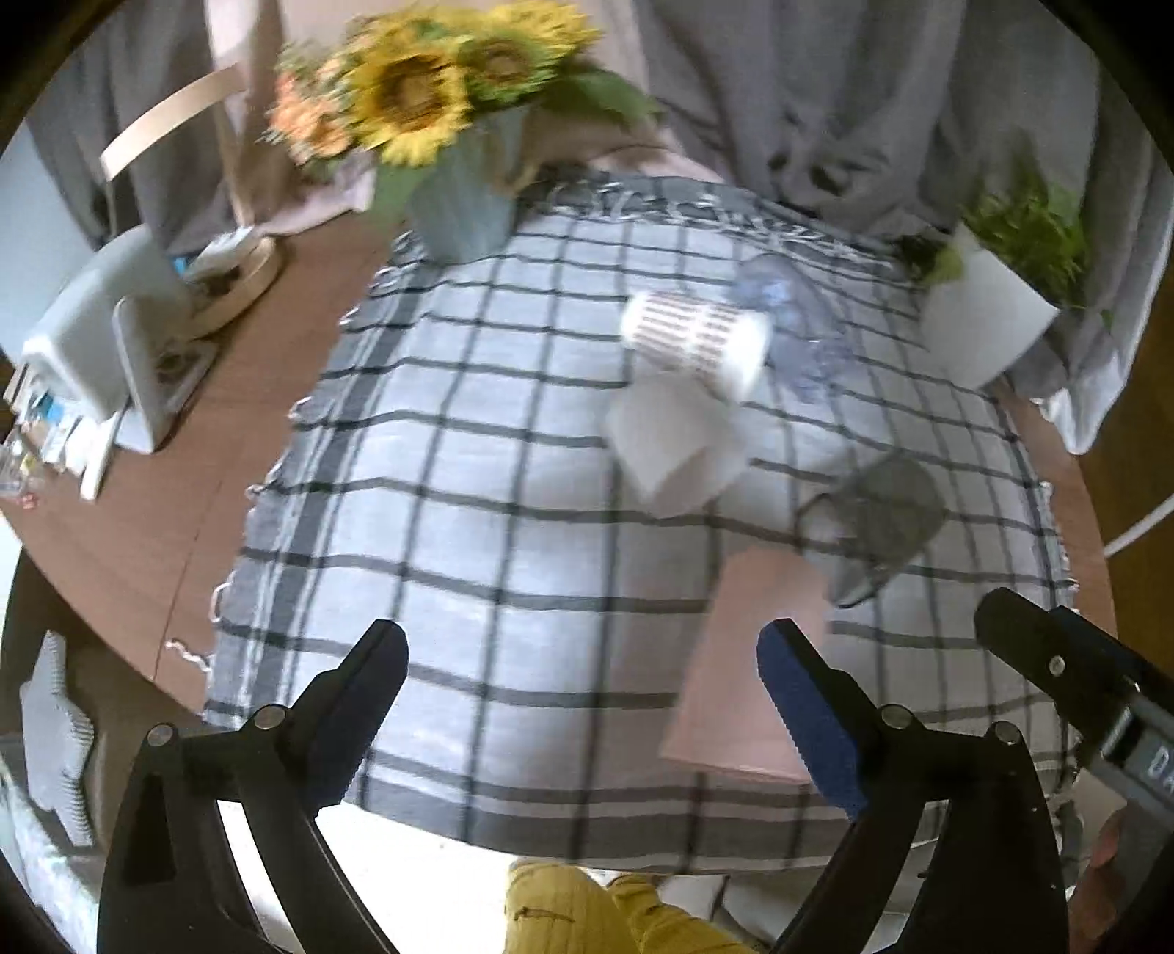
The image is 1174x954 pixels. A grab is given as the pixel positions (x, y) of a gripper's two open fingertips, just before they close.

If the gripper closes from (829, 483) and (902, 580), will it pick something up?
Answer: Yes

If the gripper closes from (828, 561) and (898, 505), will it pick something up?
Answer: No

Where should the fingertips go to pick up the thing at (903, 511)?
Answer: [[836, 476], [908, 578]]

